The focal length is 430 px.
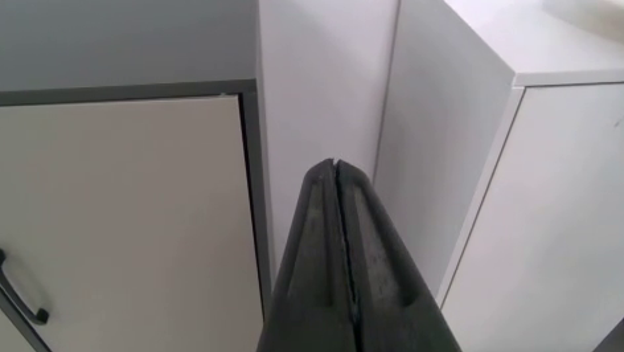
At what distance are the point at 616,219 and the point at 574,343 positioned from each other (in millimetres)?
220

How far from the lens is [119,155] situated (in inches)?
11.41

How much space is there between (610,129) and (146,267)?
37.8 centimetres

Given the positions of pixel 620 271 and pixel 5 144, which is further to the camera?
pixel 620 271

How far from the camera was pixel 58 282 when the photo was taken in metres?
0.367

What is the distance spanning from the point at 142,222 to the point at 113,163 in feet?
0.193

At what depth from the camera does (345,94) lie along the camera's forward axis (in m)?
0.561

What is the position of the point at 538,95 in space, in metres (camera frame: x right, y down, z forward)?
(0.151, -0.053, 0.294)

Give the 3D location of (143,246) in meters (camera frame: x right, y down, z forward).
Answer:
(-0.138, 0.058, 0.347)

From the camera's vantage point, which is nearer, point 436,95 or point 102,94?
point 102,94

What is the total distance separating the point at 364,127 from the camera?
1.951 feet

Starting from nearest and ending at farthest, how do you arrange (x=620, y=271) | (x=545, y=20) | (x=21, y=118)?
1. (x=21, y=118)
2. (x=545, y=20)
3. (x=620, y=271)

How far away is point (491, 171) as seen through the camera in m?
0.326

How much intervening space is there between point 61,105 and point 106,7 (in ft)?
0.507

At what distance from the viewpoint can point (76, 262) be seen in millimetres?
353

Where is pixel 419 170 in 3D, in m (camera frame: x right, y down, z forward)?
(0.110, -0.006, 0.444)

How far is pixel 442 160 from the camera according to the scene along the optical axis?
0.391 metres

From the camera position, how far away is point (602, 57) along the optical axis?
0.301 meters

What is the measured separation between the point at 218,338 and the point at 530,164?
33.9 cm

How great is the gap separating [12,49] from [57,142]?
10.2cm

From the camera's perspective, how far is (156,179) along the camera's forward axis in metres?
0.305

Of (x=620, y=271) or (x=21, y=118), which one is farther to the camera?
(x=620, y=271)

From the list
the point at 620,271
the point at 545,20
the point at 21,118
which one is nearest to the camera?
the point at 21,118
